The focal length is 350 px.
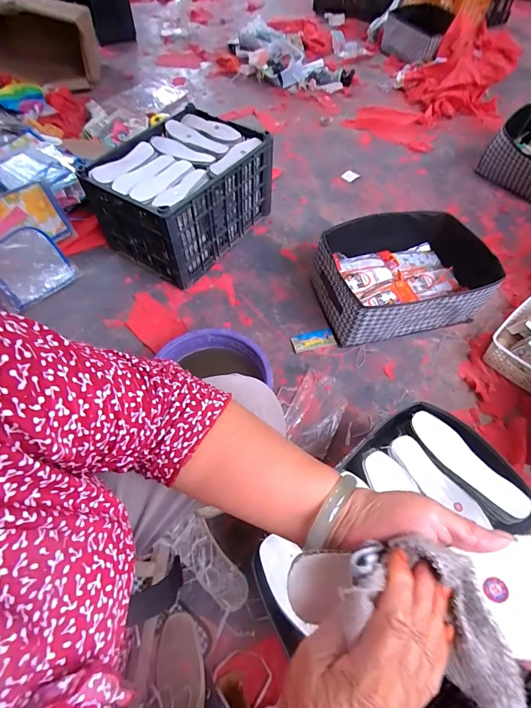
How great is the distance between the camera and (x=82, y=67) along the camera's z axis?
2.026 meters

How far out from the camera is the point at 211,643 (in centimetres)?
64.4

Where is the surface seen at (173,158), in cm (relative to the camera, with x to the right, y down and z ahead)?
(-28.1, -60.0, 108.1)

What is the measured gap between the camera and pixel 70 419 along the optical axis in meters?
0.225

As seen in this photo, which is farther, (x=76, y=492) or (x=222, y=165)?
(x=222, y=165)

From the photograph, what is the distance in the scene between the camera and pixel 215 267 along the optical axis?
3.854 feet

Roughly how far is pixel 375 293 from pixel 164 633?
92.5cm

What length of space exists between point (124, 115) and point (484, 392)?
1.914 m

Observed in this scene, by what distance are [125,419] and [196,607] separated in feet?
1.984

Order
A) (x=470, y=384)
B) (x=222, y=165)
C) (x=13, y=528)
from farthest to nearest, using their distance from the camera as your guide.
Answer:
(x=222, y=165) → (x=470, y=384) → (x=13, y=528)

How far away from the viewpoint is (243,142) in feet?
3.589

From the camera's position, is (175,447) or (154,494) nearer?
(175,447)

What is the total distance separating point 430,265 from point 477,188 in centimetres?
72.9

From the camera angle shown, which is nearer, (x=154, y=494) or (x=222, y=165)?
(x=154, y=494)

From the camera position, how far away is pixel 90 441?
0.808 feet

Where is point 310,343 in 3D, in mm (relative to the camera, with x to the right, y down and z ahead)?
(128, -29, 998)

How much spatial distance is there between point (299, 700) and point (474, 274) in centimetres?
108.7

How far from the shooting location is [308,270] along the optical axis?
1.152 meters

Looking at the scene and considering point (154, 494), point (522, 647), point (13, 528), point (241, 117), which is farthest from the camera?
point (241, 117)

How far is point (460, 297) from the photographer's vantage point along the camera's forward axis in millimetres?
895

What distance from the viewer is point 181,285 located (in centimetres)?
112.6

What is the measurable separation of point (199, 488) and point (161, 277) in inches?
37.86

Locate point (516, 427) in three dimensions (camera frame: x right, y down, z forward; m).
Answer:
(0.623, 0.182, 0.874)
